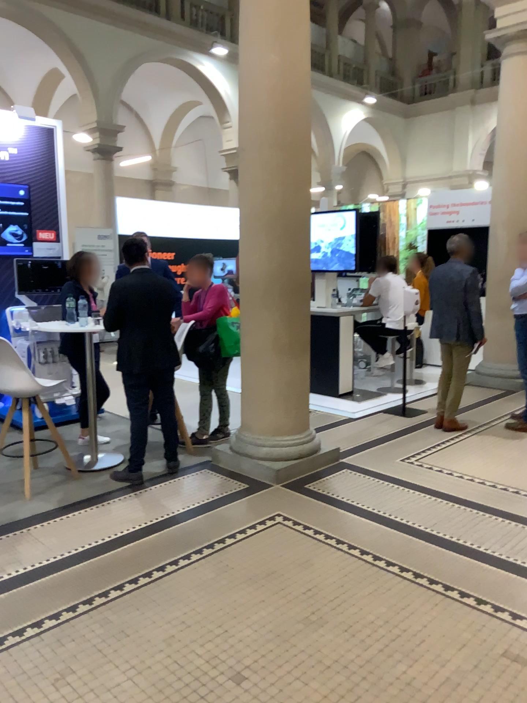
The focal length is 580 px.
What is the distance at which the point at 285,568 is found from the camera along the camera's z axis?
2926 mm

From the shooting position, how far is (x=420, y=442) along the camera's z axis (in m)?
4.91

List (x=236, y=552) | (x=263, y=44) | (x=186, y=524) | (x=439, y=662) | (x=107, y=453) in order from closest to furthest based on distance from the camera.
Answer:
1. (x=439, y=662)
2. (x=236, y=552)
3. (x=186, y=524)
4. (x=263, y=44)
5. (x=107, y=453)

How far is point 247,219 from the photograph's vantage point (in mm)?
4102

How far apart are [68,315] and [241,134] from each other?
1.93m

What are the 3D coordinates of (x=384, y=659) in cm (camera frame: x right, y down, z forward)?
(47, 120, 226)

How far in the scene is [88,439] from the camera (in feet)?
15.9

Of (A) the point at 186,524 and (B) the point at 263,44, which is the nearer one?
(A) the point at 186,524

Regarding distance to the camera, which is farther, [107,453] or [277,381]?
[107,453]

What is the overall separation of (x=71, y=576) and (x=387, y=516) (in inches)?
71.6

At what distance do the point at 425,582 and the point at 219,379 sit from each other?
2517mm

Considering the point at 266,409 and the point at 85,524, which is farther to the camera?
the point at 266,409

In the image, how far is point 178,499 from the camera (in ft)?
12.4

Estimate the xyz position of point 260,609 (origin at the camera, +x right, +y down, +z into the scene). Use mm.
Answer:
(-17, 1159, 2588)

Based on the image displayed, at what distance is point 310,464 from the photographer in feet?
14.4

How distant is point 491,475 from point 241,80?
329 cm

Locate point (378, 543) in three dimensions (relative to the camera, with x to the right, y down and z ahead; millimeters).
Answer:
(625, 1064, 3182)

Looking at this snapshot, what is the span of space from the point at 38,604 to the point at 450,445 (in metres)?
3.41

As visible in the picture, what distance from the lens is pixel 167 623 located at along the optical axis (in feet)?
8.16

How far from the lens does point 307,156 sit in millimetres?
4074

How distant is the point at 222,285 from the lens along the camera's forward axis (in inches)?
192

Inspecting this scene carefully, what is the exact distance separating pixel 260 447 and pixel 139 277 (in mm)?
1521

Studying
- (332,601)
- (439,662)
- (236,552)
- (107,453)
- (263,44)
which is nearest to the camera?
(439,662)
